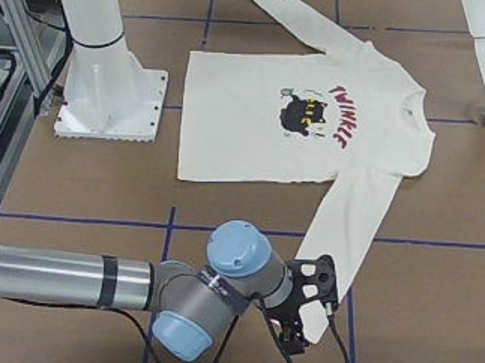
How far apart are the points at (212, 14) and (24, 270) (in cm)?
125.2
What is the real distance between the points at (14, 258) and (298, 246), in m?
0.637
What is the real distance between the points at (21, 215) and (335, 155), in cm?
75.9
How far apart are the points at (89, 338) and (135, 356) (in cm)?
10.2
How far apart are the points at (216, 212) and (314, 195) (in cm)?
23.5
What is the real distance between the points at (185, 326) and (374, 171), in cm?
78.9
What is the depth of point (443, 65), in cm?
158.7
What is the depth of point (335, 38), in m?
1.654
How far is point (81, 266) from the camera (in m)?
0.787
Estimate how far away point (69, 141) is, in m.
1.405
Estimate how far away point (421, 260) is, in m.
1.204
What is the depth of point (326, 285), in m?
0.820
